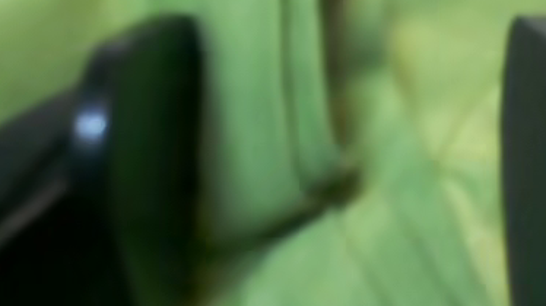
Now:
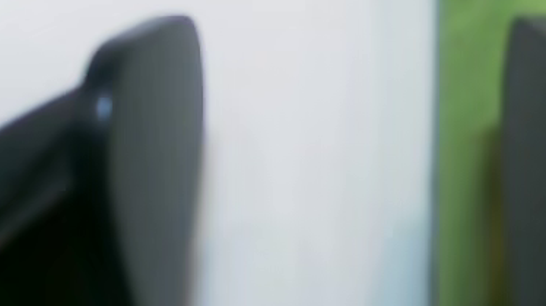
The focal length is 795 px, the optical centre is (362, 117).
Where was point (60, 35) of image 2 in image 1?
out of view
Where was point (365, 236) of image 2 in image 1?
out of view
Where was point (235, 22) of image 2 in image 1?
out of view
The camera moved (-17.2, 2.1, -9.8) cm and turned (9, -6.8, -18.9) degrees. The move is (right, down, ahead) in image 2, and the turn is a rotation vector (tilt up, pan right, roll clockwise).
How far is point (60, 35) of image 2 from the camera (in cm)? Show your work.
In image 1: out of view, so can't triangulate
Estimated depth ≈ 12.3 cm
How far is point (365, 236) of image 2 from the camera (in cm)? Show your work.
In image 1: out of view, so can't triangulate
Estimated depth ≈ 13.9 cm
